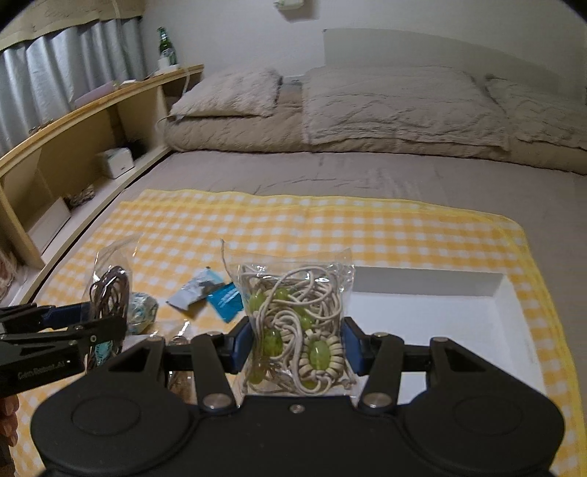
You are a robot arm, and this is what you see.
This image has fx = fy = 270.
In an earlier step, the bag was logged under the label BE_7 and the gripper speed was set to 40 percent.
Who is nearer to the camera, the point at <457, 91> or the point at <308, 78>? -> the point at <457, 91>
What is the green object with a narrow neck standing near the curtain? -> It is a green bottle.
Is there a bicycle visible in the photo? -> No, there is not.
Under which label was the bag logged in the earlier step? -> The bag was logged under the label BE_7.
Let me know the depth of the yellow checked cloth at <330, 224>. Answer in cm. -> 53.5 centimetres
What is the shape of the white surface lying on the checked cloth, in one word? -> Rectangular
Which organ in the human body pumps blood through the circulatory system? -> The heart pumps blood through the circulatory system.
Please report how much more distance separates the camera from the white tray at <440, 312> than from the spot at <297, 330>. Answer in cm. -> 22.5 centimetres
Depth to the point at <419, 350>, please. Answer in cm. -> 8.4 centimetres
